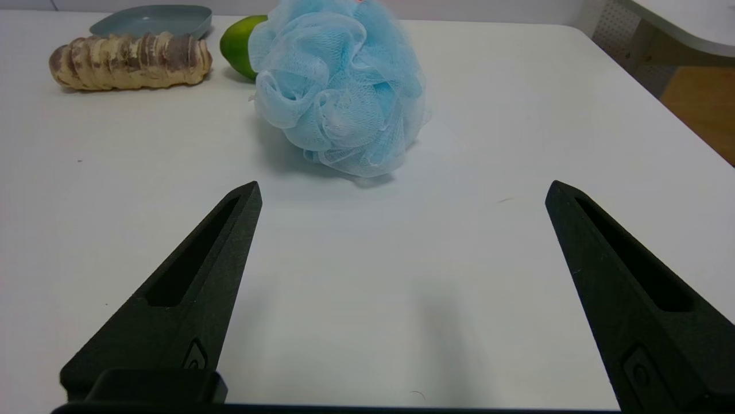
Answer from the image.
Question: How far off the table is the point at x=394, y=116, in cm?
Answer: 5.6 cm.

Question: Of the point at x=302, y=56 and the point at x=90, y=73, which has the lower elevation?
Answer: The point at x=90, y=73.

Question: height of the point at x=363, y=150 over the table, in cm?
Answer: 3.5 cm.

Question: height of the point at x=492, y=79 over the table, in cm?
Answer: 0.0 cm.

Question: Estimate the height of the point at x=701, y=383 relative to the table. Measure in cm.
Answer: 12.3 cm.

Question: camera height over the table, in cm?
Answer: 18.6 cm.

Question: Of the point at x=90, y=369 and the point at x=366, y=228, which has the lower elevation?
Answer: The point at x=366, y=228.

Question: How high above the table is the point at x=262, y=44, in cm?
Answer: 8.7 cm.

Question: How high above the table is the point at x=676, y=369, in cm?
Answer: 12.3 cm.

